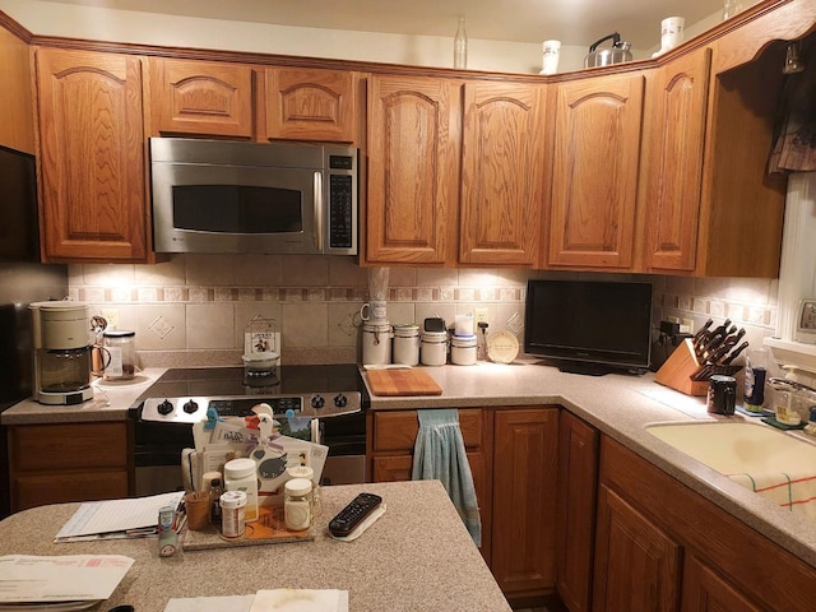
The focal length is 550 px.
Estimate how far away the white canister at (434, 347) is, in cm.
266.2
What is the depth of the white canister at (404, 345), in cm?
263.9
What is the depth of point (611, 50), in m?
2.404
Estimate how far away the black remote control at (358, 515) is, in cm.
114.9
